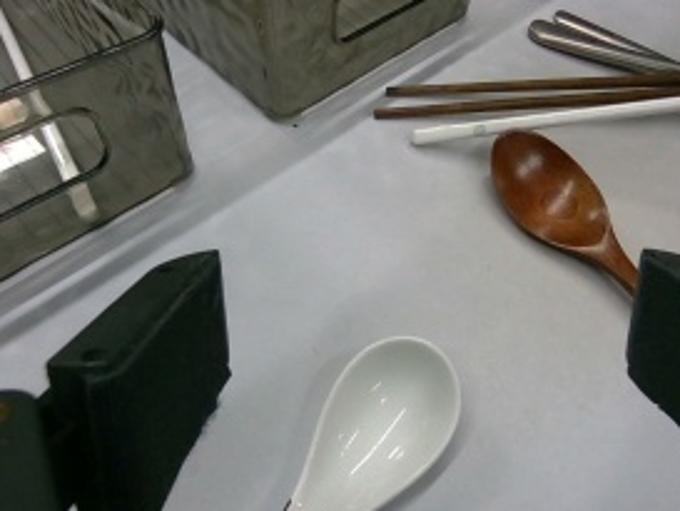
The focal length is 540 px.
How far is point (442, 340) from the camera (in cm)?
21.4
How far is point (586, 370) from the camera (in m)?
0.212
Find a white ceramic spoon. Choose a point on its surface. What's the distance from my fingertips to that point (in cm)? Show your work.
Where the fingertips would meet: pixel (431, 278), depth ≈ 11.4 cm
White ceramic spoon: pixel (382, 429), depth ≈ 18.2 cm
Ahead = object depth − fingertip depth = 18.2 − 11.4 = 6.8 cm
Right of the fingertips ≈ -1.1 cm
Down from the fingertips ≈ 5.6 cm
Total distance = √(ahead² + right² + down²) = √(6.8² + (-1.1)² + 5.6²) = 8.9 cm
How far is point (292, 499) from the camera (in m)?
0.167
